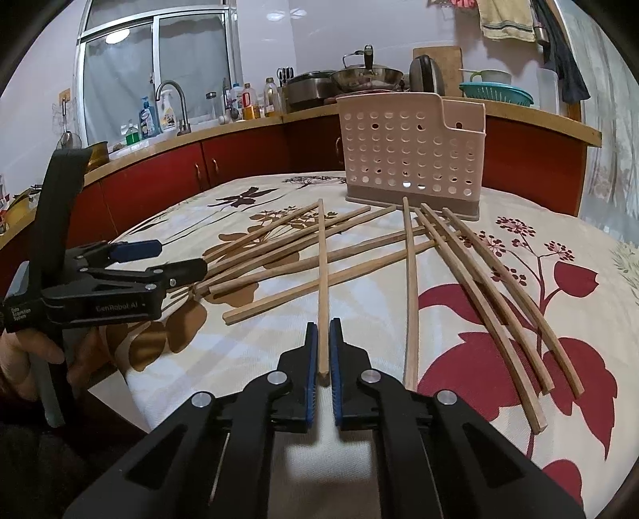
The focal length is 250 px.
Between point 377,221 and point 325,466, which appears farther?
point 377,221

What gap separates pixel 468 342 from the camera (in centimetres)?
11.2

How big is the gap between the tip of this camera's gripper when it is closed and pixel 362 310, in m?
0.031

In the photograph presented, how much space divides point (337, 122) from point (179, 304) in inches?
30.86

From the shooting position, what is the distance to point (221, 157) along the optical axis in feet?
2.622

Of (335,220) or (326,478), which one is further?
(335,220)

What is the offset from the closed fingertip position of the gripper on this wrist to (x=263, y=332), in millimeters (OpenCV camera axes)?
(-36, 1, 10)

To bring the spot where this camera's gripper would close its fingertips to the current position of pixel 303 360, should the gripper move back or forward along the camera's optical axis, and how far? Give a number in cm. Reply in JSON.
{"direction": "back", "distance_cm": 3.9}

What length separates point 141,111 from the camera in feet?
2.759

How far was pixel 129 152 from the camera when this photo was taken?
897 millimetres

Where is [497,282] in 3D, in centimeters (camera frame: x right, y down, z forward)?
(13.1, 1.0, 14.9)

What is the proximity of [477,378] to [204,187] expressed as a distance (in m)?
0.941

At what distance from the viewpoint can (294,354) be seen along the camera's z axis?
0.095 m

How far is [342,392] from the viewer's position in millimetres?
73

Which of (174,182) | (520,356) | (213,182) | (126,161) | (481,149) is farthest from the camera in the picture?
(213,182)

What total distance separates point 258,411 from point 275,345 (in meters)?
0.070

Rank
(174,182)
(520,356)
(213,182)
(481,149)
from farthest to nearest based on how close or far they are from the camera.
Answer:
1. (213,182)
2. (174,182)
3. (481,149)
4. (520,356)

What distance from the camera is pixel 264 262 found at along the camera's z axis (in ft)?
0.681

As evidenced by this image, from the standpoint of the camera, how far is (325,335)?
0.418 ft

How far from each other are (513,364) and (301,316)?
0.126 metres

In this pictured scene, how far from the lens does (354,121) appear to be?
25.7cm

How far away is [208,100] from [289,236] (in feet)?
5.048

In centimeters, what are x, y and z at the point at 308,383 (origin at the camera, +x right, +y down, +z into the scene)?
(-0.5, 3.9, 7.8)

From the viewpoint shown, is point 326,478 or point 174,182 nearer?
point 326,478

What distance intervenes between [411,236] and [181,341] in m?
0.202

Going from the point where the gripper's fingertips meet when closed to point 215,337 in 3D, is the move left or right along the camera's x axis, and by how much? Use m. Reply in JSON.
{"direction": "left", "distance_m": 0.067}

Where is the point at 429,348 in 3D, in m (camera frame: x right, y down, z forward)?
(0.056, 0.041, 0.115)
